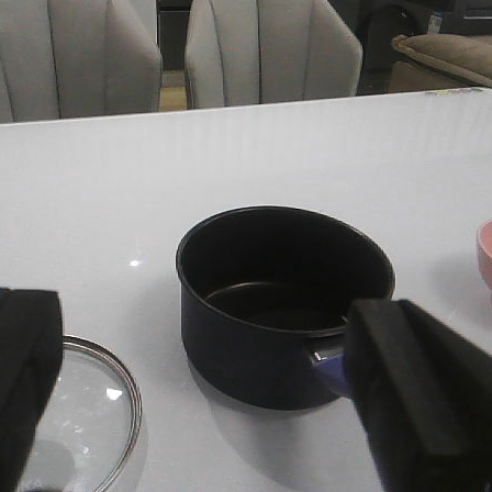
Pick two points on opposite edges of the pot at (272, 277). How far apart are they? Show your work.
Physical span ≈ 17.0 cm
Edge pixels: (226, 393), (312, 212)
Apparent span = √((312 − 226)² + (393 − 212)²) = 200 px
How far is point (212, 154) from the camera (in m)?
0.812
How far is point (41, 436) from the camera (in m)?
0.384
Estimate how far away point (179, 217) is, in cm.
64.6
